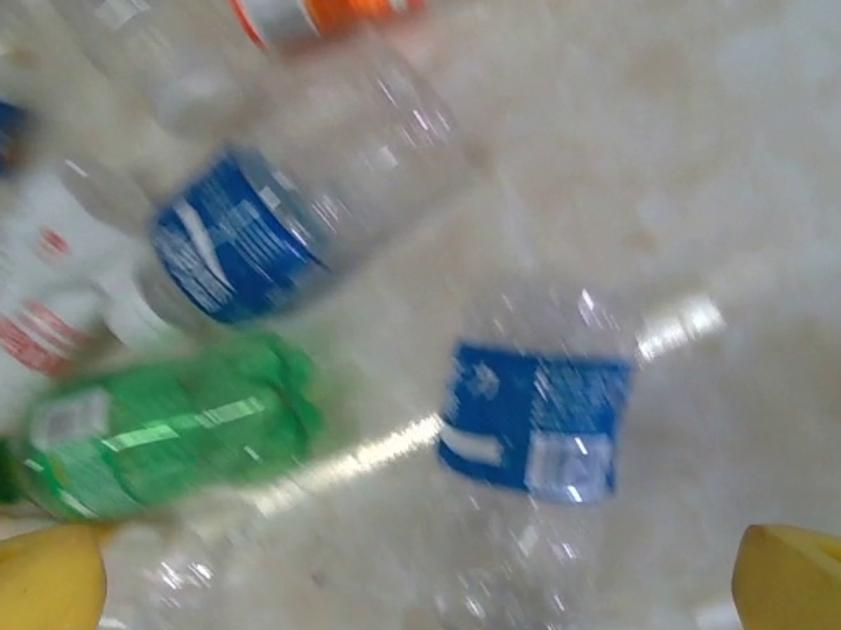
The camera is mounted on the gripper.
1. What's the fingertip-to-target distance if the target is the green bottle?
18.7 cm.
